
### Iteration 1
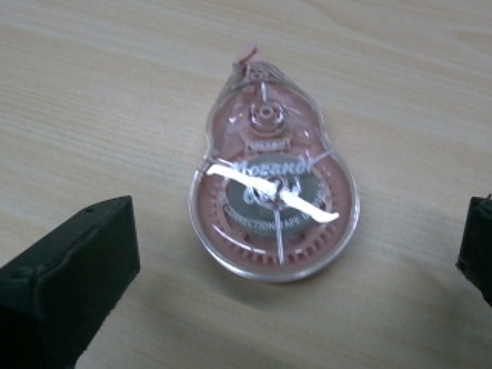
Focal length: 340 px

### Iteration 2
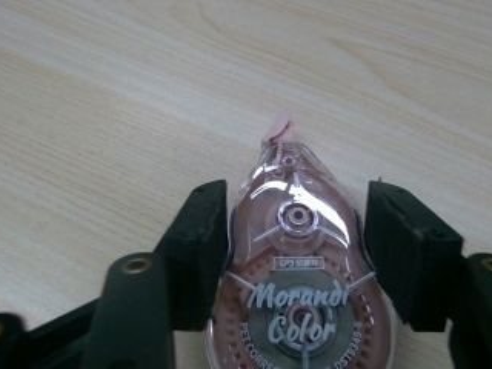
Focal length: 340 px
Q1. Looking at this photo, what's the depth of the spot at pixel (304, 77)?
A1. about 0.142 meters

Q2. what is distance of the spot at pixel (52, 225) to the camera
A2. about 0.116 meters

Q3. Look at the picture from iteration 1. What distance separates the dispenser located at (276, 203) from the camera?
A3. about 0.104 meters

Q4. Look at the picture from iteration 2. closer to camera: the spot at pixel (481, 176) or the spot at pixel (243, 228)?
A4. the spot at pixel (243, 228)

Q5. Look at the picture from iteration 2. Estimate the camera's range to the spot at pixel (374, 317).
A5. about 0.075 meters

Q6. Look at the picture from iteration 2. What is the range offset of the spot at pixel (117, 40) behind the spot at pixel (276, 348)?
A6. about 0.082 meters

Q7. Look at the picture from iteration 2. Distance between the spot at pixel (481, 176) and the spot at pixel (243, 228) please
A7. about 0.095 meters

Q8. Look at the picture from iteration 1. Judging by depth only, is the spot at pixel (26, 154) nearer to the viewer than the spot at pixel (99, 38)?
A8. yes

